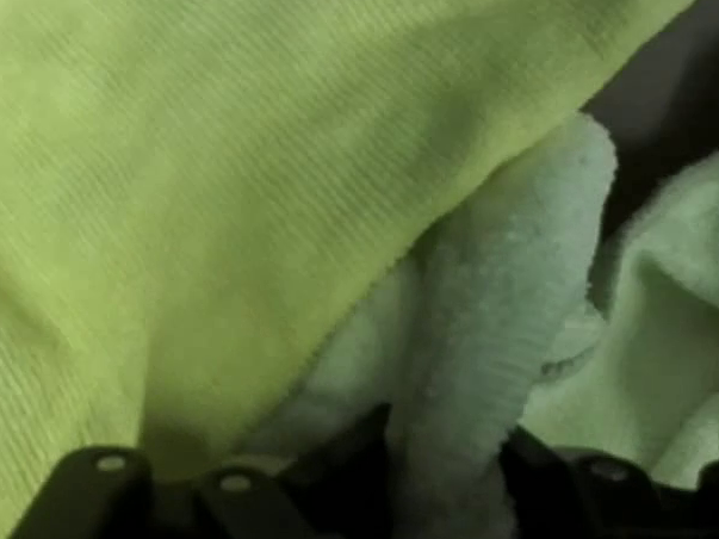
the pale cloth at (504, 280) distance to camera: 14.2 centimetres
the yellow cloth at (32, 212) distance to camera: 18.8 centimetres
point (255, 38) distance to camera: 16.8 centimetres
